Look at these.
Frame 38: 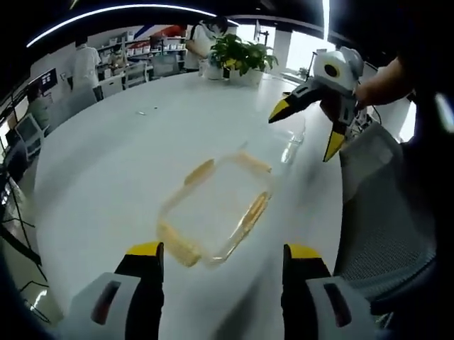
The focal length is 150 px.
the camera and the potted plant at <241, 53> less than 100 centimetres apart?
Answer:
yes
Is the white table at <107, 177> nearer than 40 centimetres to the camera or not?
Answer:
yes
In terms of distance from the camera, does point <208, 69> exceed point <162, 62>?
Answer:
no
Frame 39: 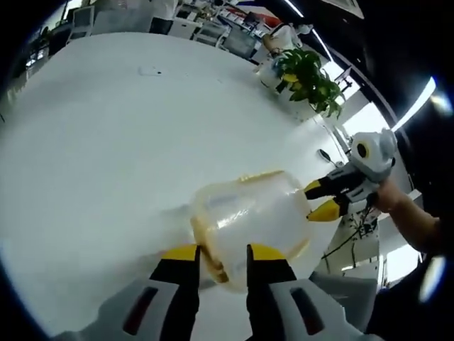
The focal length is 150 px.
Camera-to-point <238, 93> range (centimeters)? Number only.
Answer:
45
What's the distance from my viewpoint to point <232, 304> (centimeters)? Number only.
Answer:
15
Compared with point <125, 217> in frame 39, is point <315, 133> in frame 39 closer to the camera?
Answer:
no
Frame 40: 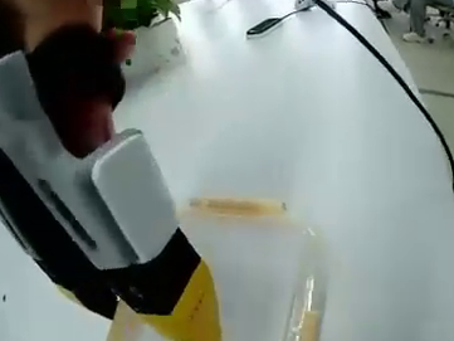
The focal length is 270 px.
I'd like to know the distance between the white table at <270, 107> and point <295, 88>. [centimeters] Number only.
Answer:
5
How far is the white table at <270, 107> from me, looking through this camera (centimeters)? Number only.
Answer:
35
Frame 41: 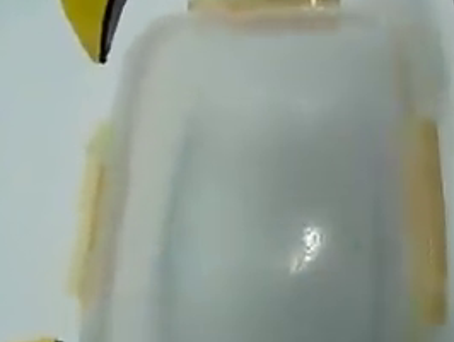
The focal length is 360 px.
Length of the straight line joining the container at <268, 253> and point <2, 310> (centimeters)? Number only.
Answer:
18
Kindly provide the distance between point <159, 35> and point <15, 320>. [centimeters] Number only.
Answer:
21
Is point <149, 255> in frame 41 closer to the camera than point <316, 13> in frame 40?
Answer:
yes
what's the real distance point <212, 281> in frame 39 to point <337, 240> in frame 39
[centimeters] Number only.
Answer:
262
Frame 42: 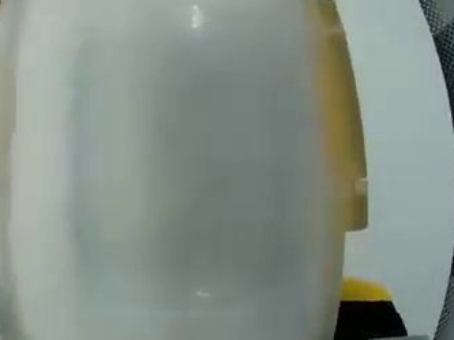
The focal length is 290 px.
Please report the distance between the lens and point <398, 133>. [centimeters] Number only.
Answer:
14
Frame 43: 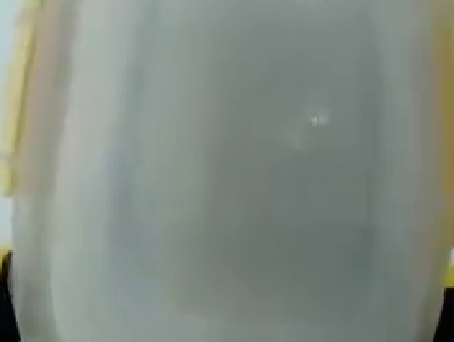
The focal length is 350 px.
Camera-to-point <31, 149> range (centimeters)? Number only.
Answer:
8
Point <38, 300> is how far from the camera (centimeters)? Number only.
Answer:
8
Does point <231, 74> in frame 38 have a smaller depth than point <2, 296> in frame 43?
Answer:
no
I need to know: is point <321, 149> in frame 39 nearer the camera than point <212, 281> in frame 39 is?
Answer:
no
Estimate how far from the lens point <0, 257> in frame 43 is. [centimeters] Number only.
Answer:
8
